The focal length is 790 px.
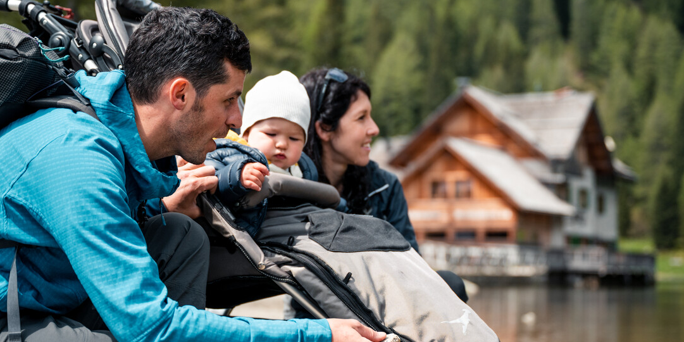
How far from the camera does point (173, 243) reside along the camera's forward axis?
233cm

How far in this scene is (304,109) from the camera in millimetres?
3504

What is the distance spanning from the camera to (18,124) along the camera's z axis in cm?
200

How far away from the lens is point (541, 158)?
1543 inches

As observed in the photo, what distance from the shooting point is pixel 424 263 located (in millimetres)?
2710

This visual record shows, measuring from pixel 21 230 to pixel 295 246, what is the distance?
0.94 metres

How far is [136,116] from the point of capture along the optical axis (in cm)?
216

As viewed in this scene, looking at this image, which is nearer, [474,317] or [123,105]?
[123,105]

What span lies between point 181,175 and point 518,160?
37786 millimetres

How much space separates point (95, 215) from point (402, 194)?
2551mm

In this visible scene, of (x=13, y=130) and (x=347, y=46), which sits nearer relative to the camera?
(x=13, y=130)

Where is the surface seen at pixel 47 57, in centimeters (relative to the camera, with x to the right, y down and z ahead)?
(-76, -29, 205)

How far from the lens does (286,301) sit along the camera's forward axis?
3.92m

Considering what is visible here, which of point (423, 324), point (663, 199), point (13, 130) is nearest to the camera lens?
point (13, 130)

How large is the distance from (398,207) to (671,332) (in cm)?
875

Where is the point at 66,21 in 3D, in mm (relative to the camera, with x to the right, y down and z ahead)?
(-1230, -666, 3531)

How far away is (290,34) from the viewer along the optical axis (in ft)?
140

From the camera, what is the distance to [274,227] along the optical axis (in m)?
2.73

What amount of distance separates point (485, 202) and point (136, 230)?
111 feet

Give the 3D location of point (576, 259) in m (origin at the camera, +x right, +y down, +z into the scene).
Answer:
(10.23, 3.85, 34.11)

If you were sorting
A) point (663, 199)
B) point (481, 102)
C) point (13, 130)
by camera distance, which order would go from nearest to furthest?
point (13, 130) < point (481, 102) < point (663, 199)

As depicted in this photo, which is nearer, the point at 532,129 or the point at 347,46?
the point at 532,129

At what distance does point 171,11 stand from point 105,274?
77 cm
